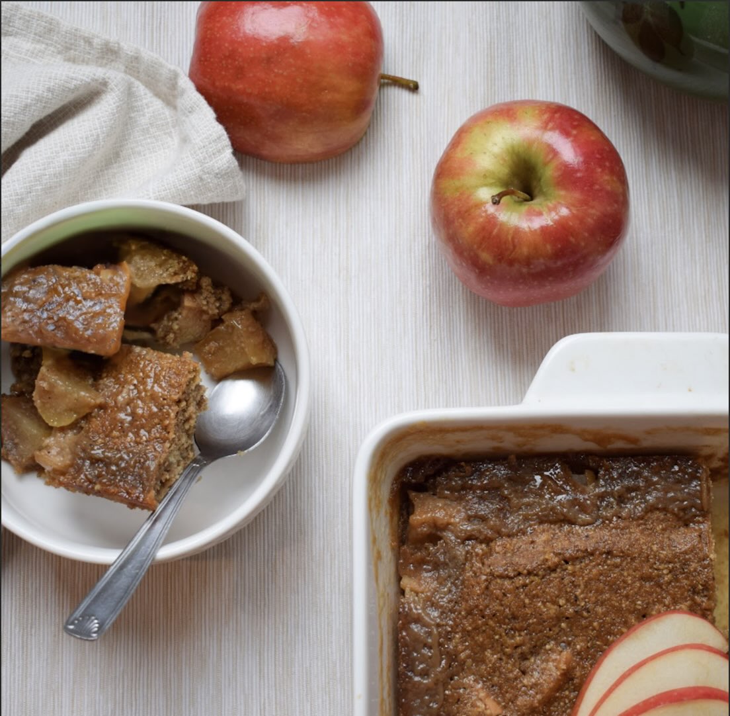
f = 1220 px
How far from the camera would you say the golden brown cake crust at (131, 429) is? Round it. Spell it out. Forty-five centimetres.
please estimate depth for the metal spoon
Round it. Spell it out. Forty-seven centimetres.
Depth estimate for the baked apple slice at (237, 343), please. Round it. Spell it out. Forty-seven centimetres.
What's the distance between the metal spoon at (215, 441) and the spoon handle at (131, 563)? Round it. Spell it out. Six centimetres.
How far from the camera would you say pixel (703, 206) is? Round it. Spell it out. Fifty-one centimetres.
